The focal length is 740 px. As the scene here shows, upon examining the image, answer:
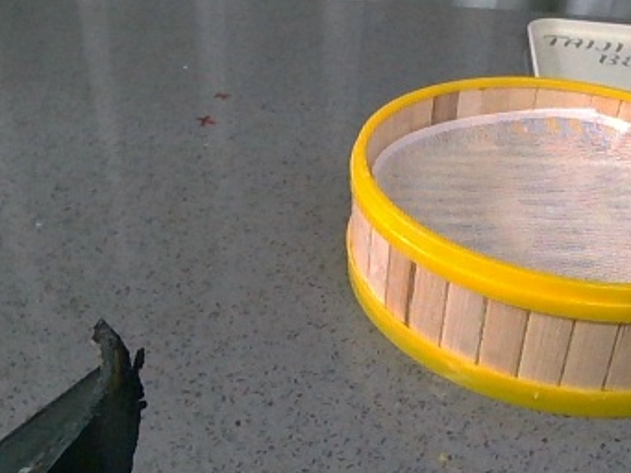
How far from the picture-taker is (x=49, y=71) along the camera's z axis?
627 millimetres

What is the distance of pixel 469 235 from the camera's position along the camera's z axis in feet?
1.203

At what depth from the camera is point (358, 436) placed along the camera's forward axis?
0.972 feet

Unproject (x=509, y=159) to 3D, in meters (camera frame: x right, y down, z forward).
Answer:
(0.117, -0.046, 0.437)

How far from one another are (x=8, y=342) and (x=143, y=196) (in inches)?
5.30

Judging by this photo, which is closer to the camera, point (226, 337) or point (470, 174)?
point (226, 337)

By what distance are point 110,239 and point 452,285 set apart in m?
0.207

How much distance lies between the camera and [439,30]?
0.742m

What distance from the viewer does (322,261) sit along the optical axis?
397 millimetres

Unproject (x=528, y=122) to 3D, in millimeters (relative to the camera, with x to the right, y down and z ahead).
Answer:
(133, -71, 451)

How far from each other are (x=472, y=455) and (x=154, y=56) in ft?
1.618

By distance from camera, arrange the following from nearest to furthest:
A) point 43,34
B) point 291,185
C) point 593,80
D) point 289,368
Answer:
point 289,368 < point 291,185 < point 593,80 < point 43,34

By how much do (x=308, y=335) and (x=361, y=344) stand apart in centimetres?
2.6

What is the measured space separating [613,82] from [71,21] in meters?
0.519

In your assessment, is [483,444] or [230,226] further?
[230,226]

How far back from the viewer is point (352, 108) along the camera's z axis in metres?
0.570

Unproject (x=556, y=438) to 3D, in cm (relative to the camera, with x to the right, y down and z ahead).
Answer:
(9.8, 8.2, 29.4)

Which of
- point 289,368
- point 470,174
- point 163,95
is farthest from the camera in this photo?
point 163,95

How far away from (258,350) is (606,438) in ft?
0.508

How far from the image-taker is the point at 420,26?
0.746 m

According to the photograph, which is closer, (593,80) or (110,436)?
(110,436)

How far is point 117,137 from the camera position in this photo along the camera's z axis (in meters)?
0.521

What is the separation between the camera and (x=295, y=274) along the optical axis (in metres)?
0.388
